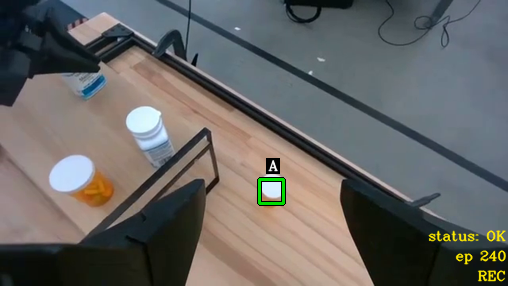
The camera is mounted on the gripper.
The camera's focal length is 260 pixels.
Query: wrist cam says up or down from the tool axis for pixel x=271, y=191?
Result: down
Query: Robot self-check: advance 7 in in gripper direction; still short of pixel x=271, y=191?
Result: Yes.
